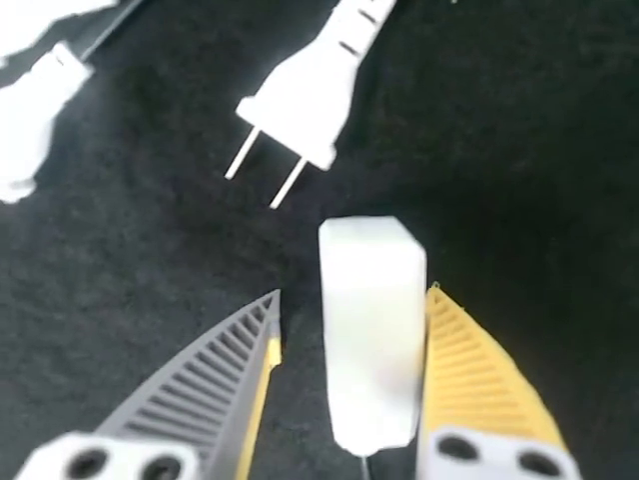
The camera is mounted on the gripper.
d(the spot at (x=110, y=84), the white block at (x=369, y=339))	8.8 cm
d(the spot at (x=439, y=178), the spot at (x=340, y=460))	9.2 cm
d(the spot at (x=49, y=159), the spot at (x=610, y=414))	17.0 cm
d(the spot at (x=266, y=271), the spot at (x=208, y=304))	2.0 cm
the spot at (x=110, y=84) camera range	11.4 cm
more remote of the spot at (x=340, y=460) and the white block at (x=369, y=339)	the spot at (x=340, y=460)
